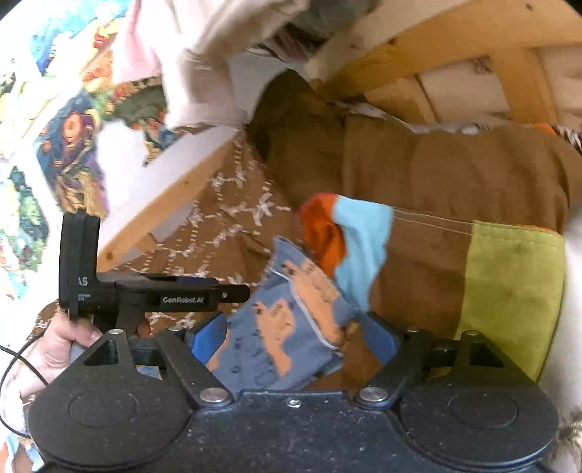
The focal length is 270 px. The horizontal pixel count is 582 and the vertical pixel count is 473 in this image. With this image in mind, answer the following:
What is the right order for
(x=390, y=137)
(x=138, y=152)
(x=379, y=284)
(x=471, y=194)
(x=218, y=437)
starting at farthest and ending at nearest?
(x=138, y=152)
(x=390, y=137)
(x=379, y=284)
(x=471, y=194)
(x=218, y=437)

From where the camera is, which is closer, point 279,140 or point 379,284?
point 379,284

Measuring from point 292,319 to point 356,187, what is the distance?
12.5cm

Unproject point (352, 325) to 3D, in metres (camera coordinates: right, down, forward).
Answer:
(0.039, 0.050, 0.179)

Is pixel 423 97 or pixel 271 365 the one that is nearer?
pixel 271 365

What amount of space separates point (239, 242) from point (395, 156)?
0.208 m

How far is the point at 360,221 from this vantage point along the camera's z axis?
0.612ft

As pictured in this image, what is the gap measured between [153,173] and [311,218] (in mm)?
560

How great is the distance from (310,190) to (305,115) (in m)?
0.180

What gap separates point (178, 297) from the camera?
0.198 metres

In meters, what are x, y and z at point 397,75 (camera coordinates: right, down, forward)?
(0.144, -0.251, 0.305)

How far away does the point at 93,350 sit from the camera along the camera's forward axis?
0.215 ft

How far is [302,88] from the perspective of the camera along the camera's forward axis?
400mm

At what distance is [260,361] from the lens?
0.725ft

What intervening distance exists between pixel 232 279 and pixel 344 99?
1.200 ft

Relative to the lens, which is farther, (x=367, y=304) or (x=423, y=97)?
(x=423, y=97)

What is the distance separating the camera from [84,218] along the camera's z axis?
0.402 feet

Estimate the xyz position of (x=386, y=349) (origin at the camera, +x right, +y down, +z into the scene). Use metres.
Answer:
(0.035, 0.037, 0.096)

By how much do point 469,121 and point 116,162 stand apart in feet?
2.488

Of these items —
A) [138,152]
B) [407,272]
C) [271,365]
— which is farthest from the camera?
[138,152]

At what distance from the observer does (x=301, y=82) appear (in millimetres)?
401

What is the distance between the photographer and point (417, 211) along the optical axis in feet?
0.472

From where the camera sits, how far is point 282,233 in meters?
0.283
